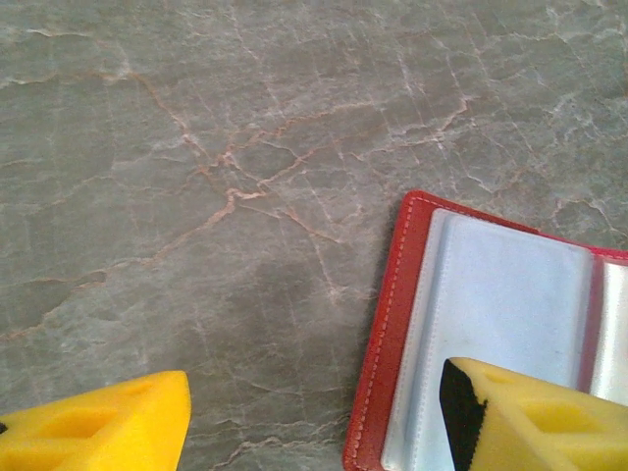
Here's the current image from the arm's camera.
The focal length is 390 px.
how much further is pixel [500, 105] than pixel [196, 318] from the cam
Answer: approx. 25 millimetres
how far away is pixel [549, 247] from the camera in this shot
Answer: approx. 149 millimetres
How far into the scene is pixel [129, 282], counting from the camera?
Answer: approx. 140 millimetres
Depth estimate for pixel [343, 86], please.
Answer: approx. 160 millimetres
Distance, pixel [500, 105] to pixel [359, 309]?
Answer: approx. 108 millimetres
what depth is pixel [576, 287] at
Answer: approx. 148 millimetres
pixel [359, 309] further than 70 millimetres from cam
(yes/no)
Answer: yes
